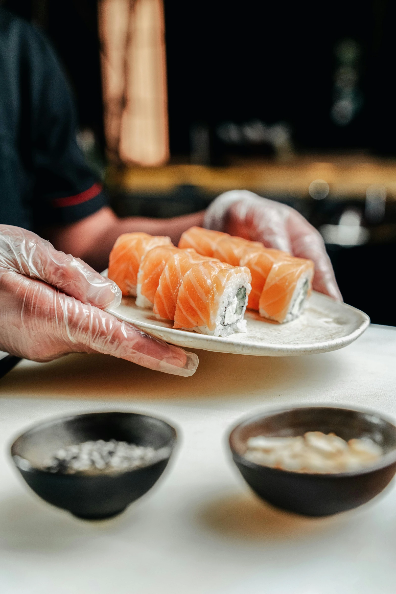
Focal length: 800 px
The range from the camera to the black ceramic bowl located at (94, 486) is 40.7cm.
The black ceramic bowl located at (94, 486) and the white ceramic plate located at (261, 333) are 24.0cm apart.
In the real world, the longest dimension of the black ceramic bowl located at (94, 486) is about 8.1cm.
